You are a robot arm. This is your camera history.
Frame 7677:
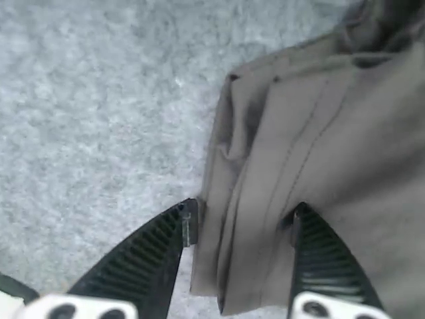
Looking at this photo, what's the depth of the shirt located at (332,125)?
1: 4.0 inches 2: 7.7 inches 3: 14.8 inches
1
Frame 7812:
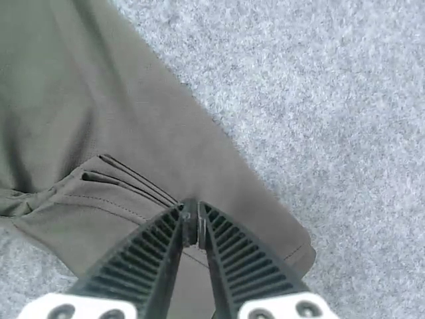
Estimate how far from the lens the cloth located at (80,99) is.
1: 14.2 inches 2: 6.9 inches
2
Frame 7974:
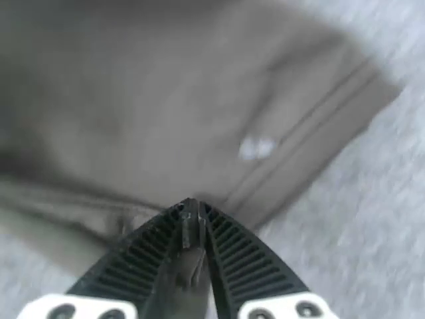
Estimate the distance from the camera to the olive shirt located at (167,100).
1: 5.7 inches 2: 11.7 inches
1
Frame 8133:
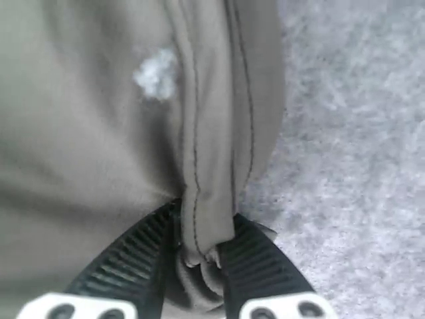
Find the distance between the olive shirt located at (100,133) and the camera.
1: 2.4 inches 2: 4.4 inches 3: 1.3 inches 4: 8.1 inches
2
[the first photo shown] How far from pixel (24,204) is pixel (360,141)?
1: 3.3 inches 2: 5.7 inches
2
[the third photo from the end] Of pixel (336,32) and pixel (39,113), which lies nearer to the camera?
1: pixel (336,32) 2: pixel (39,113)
2
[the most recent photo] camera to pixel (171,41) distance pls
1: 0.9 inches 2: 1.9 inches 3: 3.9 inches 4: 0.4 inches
3
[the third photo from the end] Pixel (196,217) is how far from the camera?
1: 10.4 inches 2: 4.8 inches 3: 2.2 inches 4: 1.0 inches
2
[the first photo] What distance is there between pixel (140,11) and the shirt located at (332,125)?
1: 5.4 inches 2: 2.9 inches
2
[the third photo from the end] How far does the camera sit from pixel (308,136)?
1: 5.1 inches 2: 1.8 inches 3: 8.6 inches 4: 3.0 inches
3
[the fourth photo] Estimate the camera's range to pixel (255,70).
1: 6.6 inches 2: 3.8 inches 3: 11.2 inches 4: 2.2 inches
2
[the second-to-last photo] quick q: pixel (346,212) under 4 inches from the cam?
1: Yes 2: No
2
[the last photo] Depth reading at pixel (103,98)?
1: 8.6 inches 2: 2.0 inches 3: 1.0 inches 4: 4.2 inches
4
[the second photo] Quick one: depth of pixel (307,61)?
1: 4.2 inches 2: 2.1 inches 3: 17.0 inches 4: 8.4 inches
4
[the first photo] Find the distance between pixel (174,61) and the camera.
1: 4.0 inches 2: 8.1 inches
1
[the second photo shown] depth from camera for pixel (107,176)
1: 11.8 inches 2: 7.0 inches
2
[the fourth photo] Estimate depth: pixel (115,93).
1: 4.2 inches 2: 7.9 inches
1
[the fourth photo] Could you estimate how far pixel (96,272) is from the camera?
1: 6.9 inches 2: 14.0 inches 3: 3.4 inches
3
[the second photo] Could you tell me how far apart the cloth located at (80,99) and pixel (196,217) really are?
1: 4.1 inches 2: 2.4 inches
1
